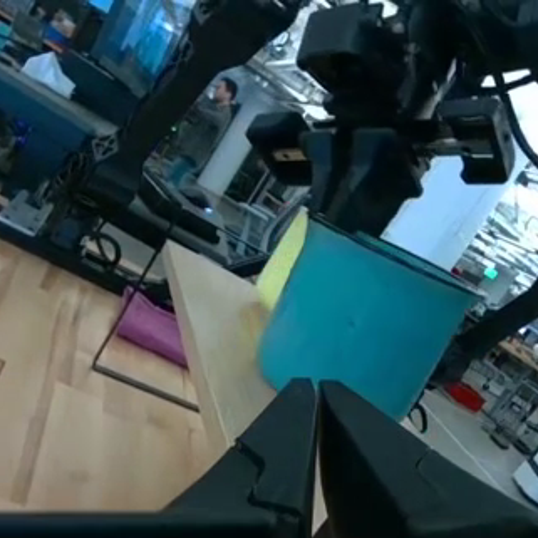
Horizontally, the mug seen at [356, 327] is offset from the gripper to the right.
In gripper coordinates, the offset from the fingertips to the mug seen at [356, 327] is 3.8 cm right, 5.9 cm down and 18.4 cm forward.
